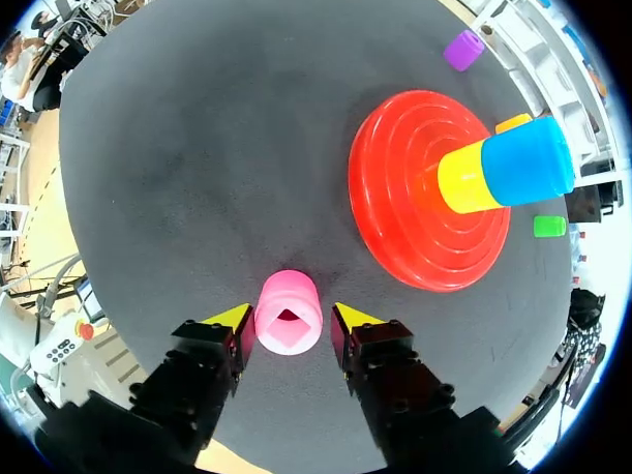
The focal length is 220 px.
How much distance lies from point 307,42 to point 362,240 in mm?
191

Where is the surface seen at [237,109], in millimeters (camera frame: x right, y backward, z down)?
(-61, -145, -102)

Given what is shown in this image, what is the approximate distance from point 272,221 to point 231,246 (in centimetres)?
3.5

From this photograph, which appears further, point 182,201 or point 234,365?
point 182,201

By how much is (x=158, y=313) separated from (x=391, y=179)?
0.696 feet

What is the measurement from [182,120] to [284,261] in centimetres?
14.7

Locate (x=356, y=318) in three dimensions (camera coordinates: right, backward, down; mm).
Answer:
(20, -99, 39)

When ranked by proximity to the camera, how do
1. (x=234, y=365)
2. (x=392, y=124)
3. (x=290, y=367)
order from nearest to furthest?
(x=234, y=365), (x=392, y=124), (x=290, y=367)

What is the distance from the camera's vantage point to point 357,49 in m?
0.152

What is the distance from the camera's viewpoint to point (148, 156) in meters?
0.139

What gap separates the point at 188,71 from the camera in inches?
5.44

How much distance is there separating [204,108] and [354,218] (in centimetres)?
15.3

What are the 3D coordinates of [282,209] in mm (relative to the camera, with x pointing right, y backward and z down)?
(-23, -151, -19)

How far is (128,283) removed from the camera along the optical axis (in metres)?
0.141

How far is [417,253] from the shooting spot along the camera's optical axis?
137 mm

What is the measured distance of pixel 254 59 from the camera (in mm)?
144

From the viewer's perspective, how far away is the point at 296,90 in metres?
0.149

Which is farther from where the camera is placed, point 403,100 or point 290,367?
point 290,367

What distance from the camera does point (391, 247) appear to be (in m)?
0.137

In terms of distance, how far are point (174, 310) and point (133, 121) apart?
0.610ft

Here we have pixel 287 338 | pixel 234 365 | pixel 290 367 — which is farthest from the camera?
pixel 290 367

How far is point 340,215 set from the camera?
6.09 inches
